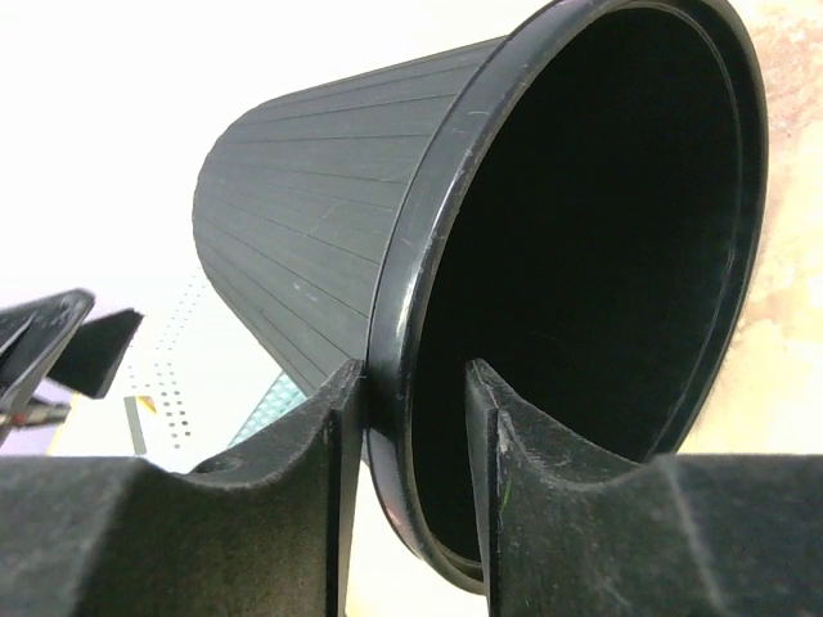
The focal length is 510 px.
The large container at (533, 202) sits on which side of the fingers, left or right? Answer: right
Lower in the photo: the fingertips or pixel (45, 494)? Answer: pixel (45, 494)
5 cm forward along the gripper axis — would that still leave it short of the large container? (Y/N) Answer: Y
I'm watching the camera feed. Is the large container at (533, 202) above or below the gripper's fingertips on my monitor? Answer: above
